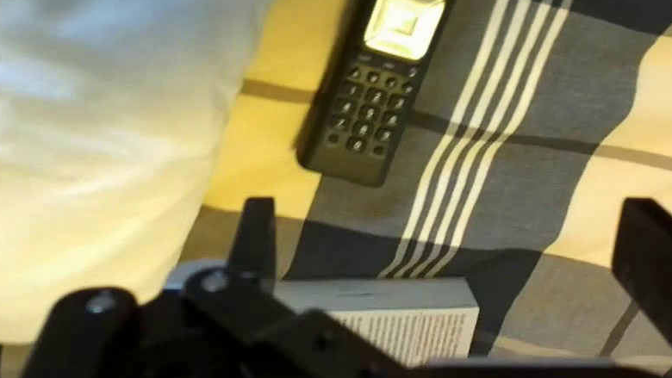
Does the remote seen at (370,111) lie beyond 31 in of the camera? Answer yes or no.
no
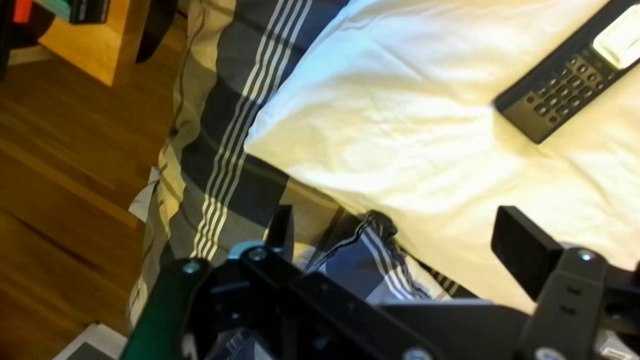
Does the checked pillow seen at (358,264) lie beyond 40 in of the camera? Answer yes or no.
no
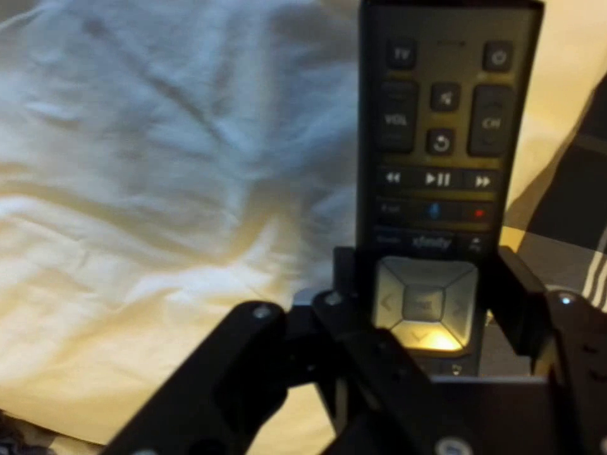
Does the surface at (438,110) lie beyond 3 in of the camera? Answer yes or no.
yes
